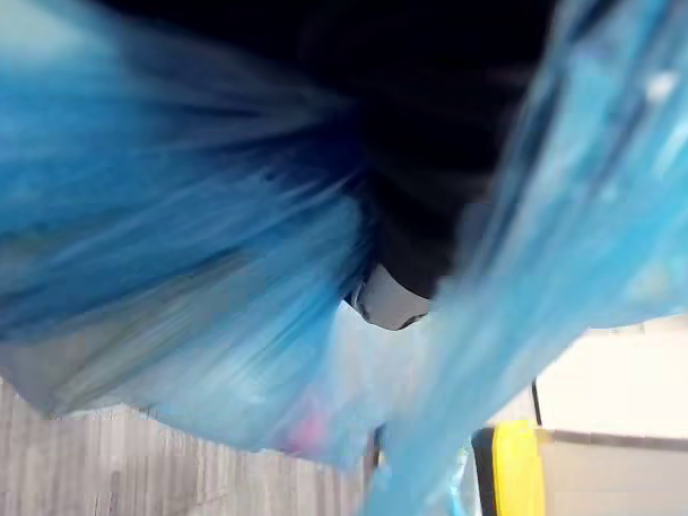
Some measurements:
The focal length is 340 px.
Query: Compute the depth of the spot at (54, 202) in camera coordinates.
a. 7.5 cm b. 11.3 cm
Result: a. 7.5 cm
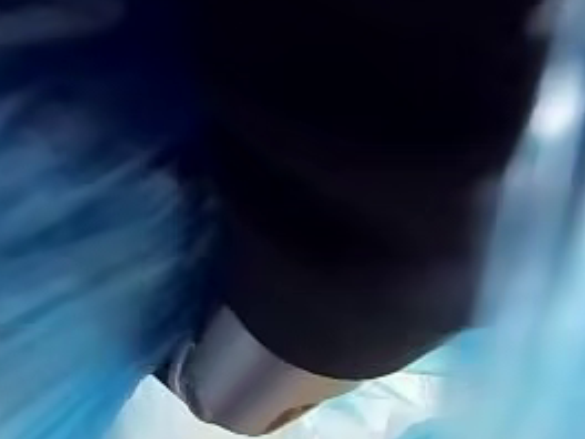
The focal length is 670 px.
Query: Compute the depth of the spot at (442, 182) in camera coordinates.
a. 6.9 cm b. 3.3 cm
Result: a. 6.9 cm
